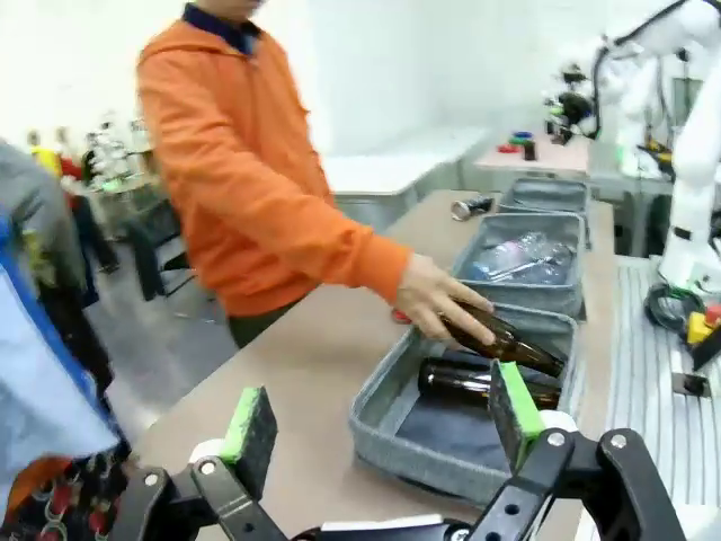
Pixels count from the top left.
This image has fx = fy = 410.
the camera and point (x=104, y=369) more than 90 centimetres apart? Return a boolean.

true

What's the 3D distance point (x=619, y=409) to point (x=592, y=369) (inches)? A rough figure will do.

6

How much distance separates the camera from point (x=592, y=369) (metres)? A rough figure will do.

0.53

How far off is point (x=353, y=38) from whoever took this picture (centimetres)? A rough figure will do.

234

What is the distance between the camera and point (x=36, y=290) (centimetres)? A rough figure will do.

90

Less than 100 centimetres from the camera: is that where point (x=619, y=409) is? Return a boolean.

true

